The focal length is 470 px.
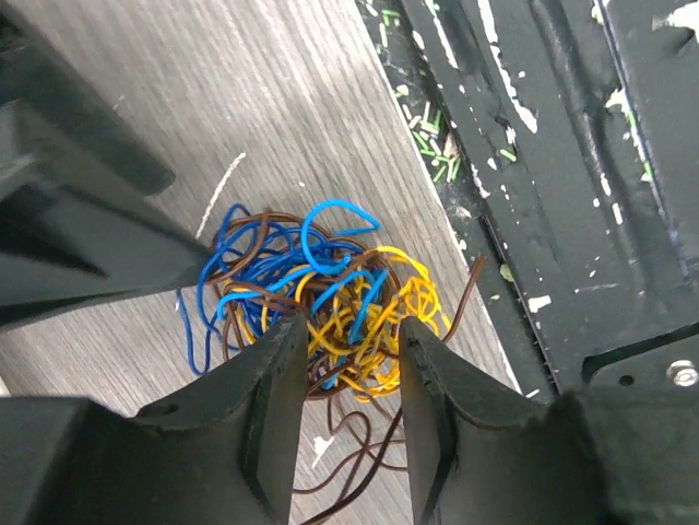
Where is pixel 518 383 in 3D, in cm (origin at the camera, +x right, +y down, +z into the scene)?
(7.6, 5.5, 21.1)

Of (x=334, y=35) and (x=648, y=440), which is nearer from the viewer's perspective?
(x=648, y=440)

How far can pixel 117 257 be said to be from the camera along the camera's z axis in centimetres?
12.8

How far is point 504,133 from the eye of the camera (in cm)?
17.4

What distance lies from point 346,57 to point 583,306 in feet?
0.446

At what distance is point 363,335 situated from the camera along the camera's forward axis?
7.34 inches

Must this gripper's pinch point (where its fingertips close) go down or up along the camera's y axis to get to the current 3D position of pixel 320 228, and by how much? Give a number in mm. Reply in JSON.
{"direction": "up", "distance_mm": 33}

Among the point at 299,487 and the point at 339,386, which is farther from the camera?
the point at 299,487

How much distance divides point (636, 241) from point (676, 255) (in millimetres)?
16

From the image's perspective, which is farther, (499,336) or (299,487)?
(299,487)

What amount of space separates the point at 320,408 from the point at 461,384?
0.150 m

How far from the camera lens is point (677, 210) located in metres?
0.172

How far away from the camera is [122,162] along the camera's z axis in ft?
0.558

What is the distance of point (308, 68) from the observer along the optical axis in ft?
0.574

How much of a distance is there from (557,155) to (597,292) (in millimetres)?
59

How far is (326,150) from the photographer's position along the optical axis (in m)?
0.184

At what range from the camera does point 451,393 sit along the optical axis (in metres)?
0.082

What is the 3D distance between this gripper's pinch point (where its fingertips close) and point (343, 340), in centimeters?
3.8

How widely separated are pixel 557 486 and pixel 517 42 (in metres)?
0.160

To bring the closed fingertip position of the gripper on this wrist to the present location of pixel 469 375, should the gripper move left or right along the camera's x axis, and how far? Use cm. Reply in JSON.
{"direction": "right", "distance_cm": 2.3}

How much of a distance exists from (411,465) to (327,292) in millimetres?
73

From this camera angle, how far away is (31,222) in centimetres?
10.6

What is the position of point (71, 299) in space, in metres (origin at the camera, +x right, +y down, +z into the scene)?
(-0.076, 0.010, 0.130)

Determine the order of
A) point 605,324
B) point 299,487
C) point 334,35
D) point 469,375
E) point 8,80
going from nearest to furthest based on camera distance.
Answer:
point 469,375
point 8,80
point 334,35
point 605,324
point 299,487

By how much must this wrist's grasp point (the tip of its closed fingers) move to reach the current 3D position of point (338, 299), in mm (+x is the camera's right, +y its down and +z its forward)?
(-5, -5, 33)

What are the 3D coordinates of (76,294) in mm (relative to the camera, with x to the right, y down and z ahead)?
(-74, 9, 129)

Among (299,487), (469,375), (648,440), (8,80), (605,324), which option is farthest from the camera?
(299,487)
